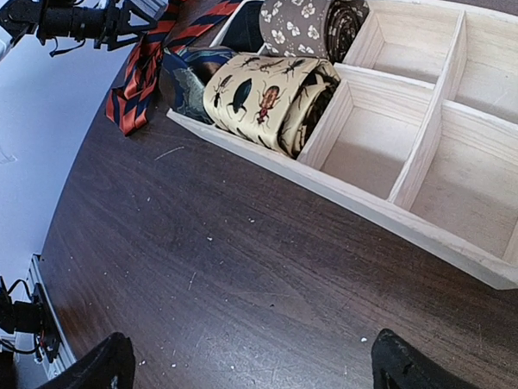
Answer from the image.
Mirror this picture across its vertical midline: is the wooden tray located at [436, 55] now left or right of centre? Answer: left
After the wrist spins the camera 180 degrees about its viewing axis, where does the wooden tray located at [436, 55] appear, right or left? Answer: left
